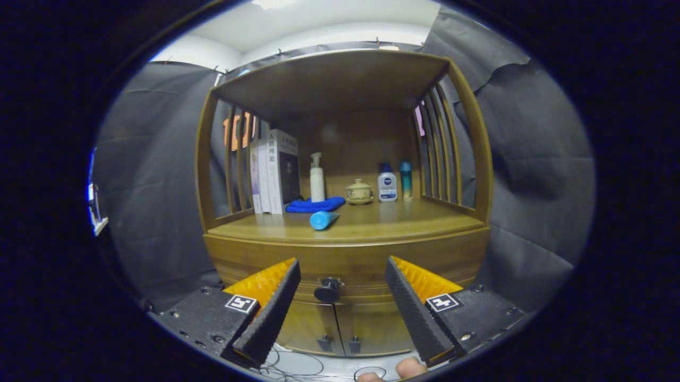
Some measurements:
Prompt: Quick one: depth of the brown wooden cabinet at <345, 254>, in cm?
Response: 23.1

Prompt: Please tell me the depth of the crumpled deep-blue cloth at <314, 205> as seen from the camera. Use cm.
Response: 53.4

Prompt: How far from the camera would you say the slim teal bottle at <406, 180> is, in cm?
Response: 60.7

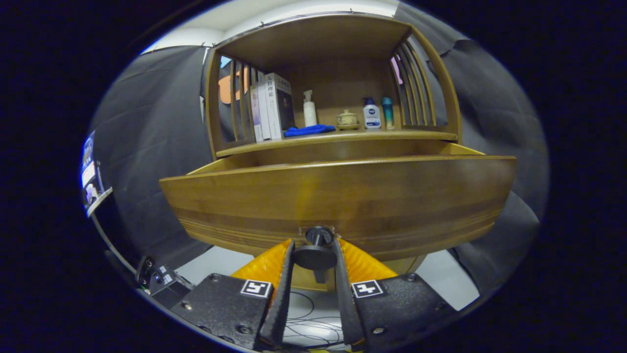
Prompt: Quick one: depth of the surface at <235, 189>, in cm?
Response: 14.7

Prompt: Please tell me the depth of the countertop at <421, 134> as seen from the camera. Use cm.
Response: 22.5

Prompt: How far from the camera would you say the surface at <411, 115> is, in cm?
Response: 41.1

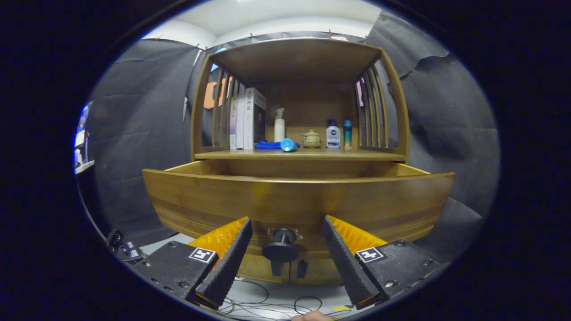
Prompt: Quick one: depth of the small lidded pot at <311, 138>, in cm?
Response: 55.0

Prompt: Please tell me the depth of the cabinet at <299, 58> as seen from the camera. Use cm.
Response: 37.3

Prompt: How far from the camera would you say the blue cloth at <270, 145> is, in cm?
Response: 51.1

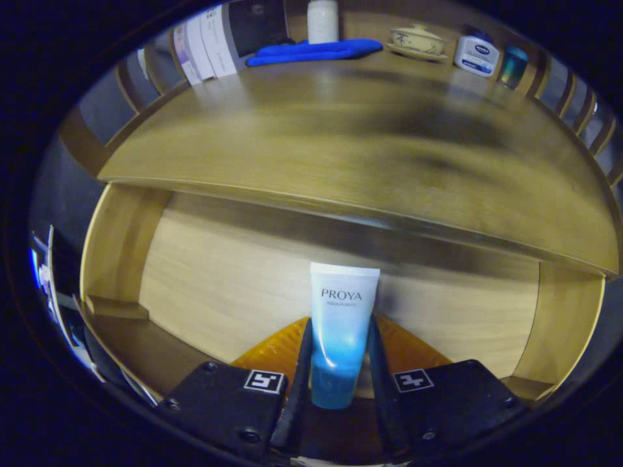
Prompt: Quick one: depth of the surface at <488, 327>, in cm?
Response: 12.6

Prompt: Please tell me the depth of the surface at <413, 318> as seen from the camera. Use cm.
Response: 14.9

Prompt: How far from the camera would you say the surface at <213, 261> is, in cm?
Response: 20.1

